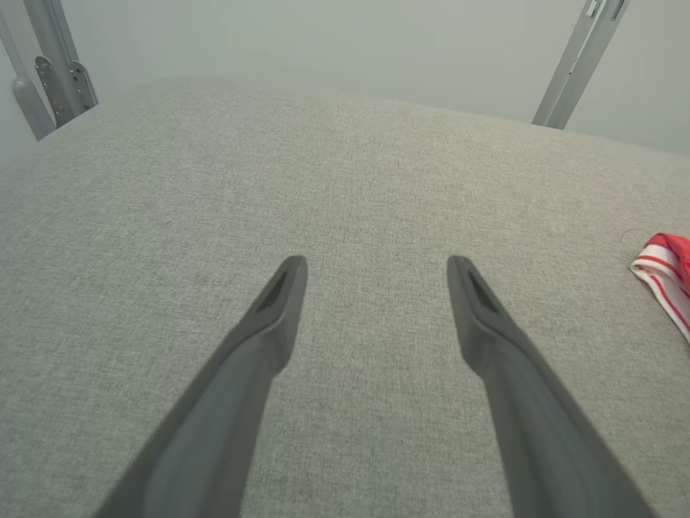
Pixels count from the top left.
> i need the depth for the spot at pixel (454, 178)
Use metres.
Approximately 0.281 m.
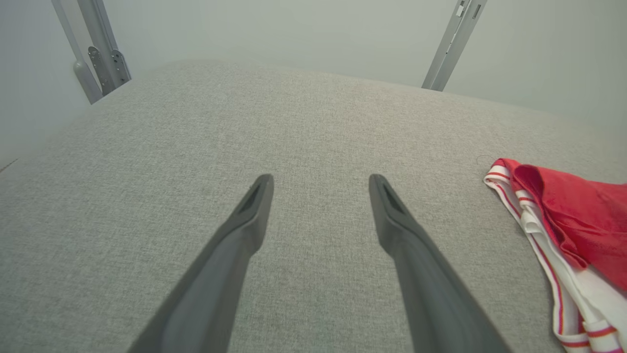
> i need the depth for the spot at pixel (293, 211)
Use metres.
Approximately 0.197 m.
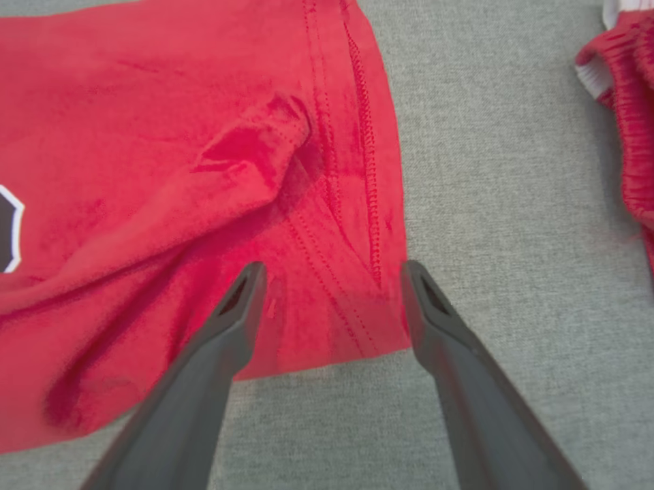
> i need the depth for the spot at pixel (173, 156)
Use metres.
Approximately 0.141 m.
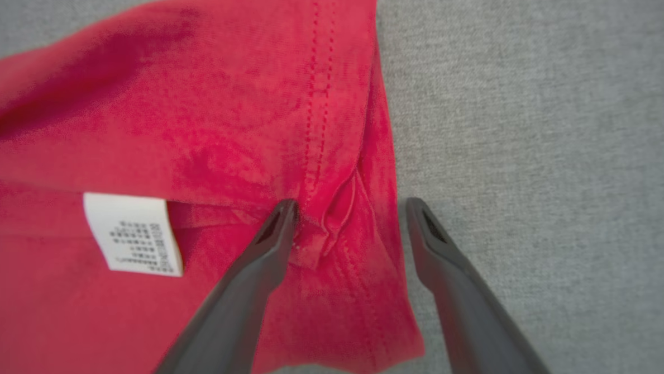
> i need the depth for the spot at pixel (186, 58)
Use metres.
Approximately 0.099 m.
